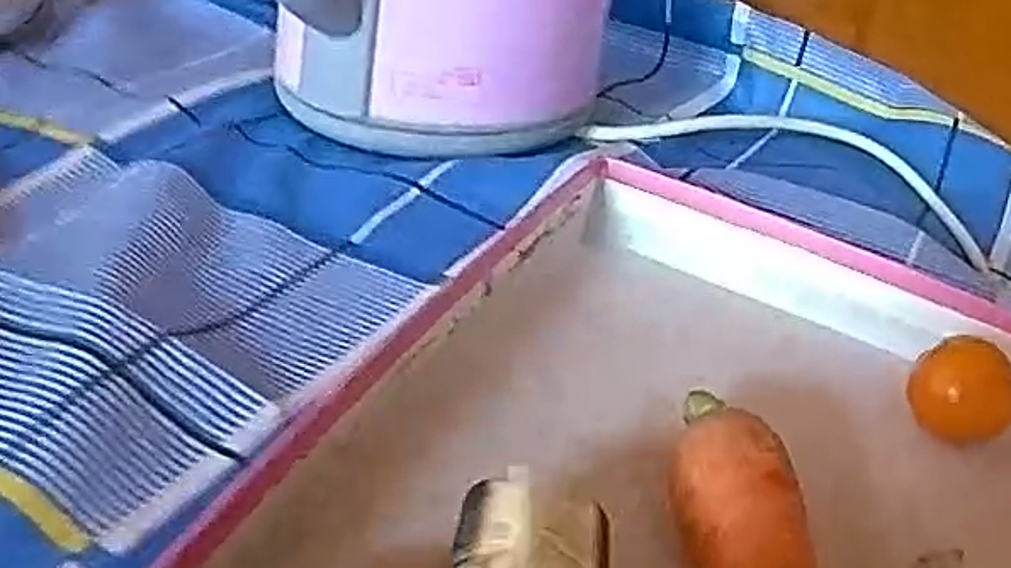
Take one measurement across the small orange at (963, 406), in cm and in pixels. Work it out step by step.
True size ≈ 3.4 cm
Edge pixels: (963, 335), (963, 446)
Size in the image = 446 − 335 = 111 px
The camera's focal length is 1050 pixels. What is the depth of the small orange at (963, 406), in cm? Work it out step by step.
Distance from the camera = focal length × true size / size in the image = 1050 × 3.4 / 111 = 32.2 cm
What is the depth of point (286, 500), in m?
0.206
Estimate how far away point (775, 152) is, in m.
0.465
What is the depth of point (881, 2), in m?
0.519
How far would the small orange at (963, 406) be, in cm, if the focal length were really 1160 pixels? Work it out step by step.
Distance from the camera = focal length × true size / size in the image = 1160 × 3.4 / 111 = 35.5 cm
